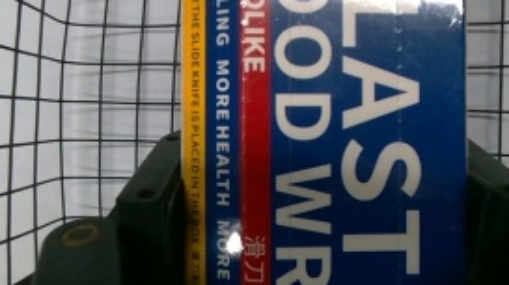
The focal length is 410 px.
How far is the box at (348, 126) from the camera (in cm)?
6.3
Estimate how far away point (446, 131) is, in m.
0.062
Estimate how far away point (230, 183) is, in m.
0.062
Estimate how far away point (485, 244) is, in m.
0.063
